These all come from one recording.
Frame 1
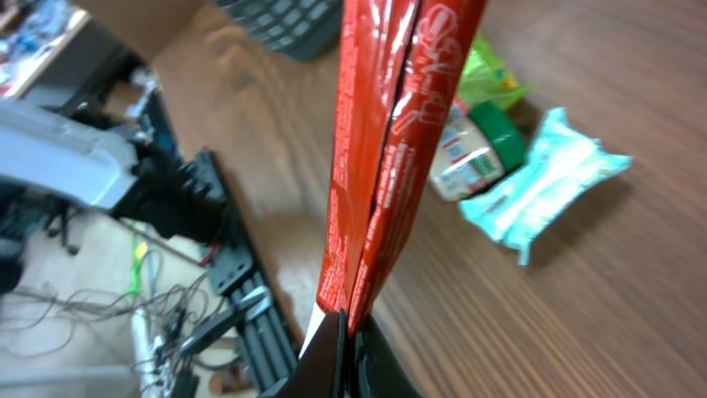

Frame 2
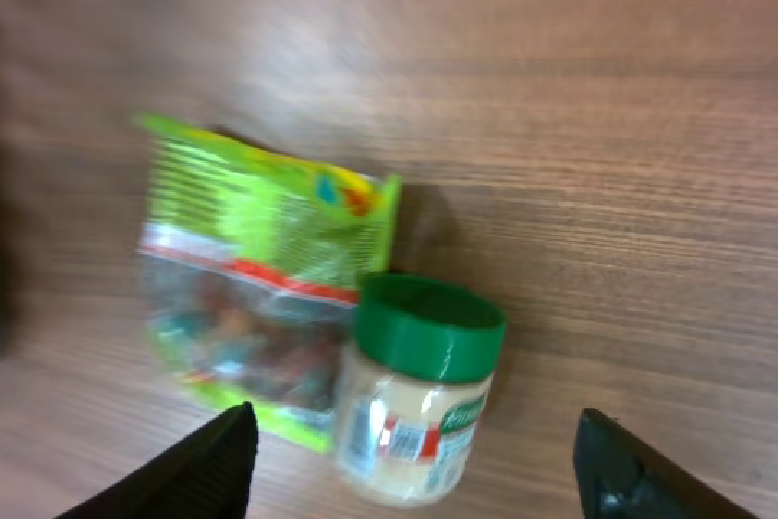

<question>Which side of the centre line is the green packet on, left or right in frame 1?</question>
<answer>Right.</answer>
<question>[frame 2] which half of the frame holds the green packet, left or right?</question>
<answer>Left.</answer>
